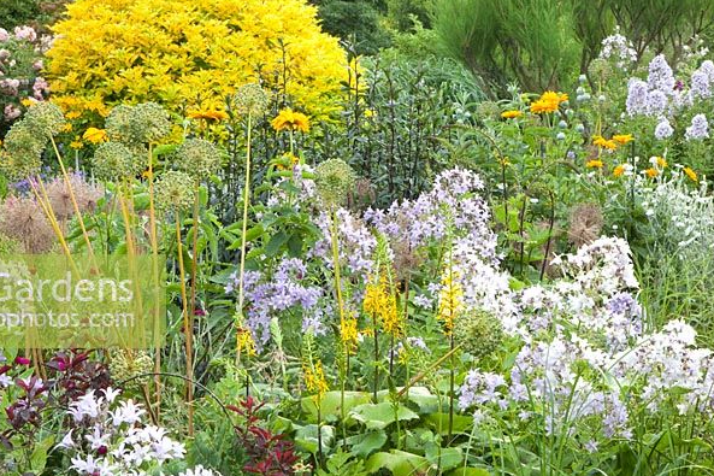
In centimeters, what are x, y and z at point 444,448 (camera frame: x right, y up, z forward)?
(22, -53, 253)

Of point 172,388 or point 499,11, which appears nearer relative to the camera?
point 172,388

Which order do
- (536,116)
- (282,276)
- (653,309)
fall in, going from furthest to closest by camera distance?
1. (536,116)
2. (653,309)
3. (282,276)

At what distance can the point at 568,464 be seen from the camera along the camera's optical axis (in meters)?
2.68

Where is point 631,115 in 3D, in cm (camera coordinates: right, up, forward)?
(208, 93, 760)

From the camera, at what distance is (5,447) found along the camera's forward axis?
8.00ft

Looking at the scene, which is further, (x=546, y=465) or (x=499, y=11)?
(x=499, y=11)

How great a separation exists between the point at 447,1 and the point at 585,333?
27.1ft

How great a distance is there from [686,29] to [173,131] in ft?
22.8

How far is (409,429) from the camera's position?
2759 mm

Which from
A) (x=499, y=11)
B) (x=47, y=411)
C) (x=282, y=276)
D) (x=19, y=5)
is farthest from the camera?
(x=19, y=5)

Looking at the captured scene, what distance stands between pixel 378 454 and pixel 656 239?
3283 millimetres

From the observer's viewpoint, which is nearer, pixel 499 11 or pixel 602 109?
pixel 602 109

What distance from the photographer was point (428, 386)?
3081mm

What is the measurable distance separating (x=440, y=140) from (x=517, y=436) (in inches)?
110

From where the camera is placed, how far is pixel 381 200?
18.7 ft

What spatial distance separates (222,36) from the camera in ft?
24.8

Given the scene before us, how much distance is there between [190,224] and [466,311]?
1.94m

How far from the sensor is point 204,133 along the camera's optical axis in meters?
6.04

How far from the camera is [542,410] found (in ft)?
8.52

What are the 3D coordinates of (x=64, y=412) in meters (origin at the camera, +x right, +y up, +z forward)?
(-0.82, -0.49, 2.82)

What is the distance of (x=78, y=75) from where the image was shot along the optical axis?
7.79 metres

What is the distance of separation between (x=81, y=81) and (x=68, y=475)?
5650mm
